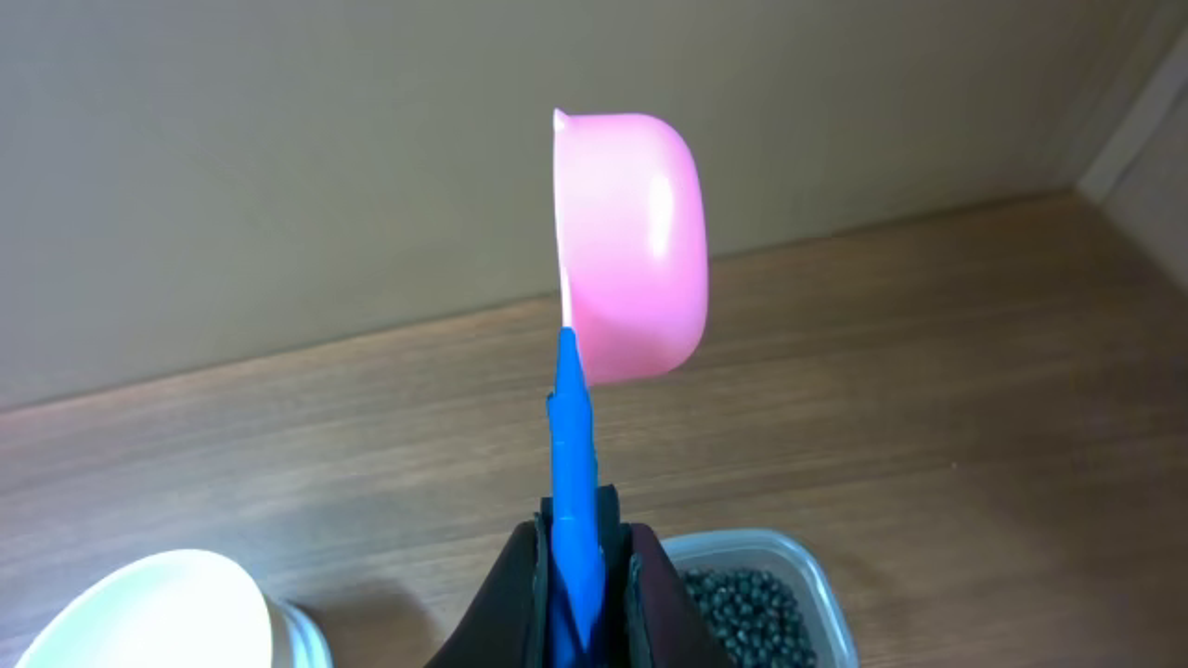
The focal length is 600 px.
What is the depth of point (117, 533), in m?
0.516
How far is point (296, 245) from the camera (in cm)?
51.8
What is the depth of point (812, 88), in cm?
47.6
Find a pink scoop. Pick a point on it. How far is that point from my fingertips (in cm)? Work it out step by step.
Where the fingertips would meet: pixel (586, 554), depth ≈ 9.5 cm
Pink scoop: pixel (624, 169), depth ≈ 12.4 cm
Ahead = object depth - fingertip depth = 12.4 - 9.5 = 2.9 cm
Right of the fingertips ≈ 0.8 cm
Down from the fingertips ≈ -6.9 cm
Total distance = sqrt(ahead^2 + right^2 + down^2) = sqrt(2.9^2 + 0.8^2 + (-6.9)^2) = 7.5 cm
